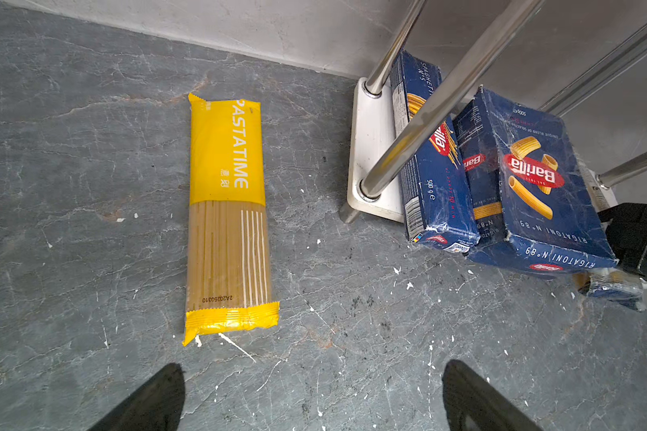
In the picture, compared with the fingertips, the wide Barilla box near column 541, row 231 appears higher.
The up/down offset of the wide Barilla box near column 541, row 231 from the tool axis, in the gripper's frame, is 3.9 centimeters down.
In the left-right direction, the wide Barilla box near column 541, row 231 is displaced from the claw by 23.5 centimeters right.
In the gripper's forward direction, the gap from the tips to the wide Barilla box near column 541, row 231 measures 18.2 centimeters.
